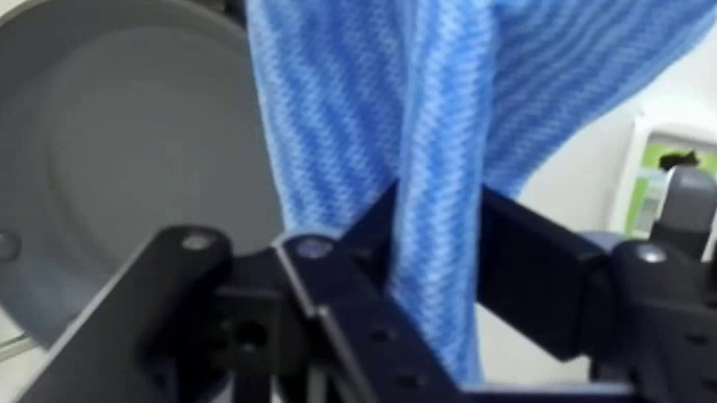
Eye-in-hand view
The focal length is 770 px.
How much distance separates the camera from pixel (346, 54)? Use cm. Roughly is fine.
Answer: About 15 centimetres.
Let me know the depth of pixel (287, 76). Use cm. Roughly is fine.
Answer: About 15 centimetres.
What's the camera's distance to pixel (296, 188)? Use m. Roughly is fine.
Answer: About 0.16 metres.
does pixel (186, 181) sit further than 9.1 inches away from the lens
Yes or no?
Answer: Yes.
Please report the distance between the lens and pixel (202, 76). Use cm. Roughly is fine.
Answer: About 34 centimetres.
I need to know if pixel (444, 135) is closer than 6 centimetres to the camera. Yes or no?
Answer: No.
